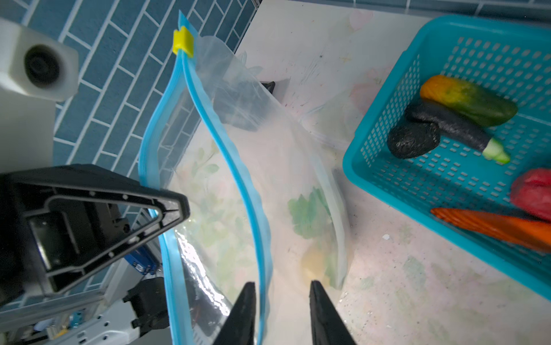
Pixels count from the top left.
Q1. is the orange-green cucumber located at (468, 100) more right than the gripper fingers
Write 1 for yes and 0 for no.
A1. 1

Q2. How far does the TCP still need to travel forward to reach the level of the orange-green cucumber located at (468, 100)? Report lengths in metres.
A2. About 0.256 metres along the axis.

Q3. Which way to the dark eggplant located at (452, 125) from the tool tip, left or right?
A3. Right, no doubt.

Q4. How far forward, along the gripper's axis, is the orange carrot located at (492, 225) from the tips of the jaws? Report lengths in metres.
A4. Approx. 0.157 metres.

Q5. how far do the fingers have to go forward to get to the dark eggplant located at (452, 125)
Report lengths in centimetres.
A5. 25.0 centimetres ahead.

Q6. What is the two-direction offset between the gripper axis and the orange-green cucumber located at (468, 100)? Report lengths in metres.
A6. Move 0.294 metres right and 0.057 metres up.

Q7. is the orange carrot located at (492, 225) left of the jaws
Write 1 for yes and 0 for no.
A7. 0

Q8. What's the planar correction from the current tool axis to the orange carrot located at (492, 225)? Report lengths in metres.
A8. Go 0.307 metres right and 0.091 metres down.

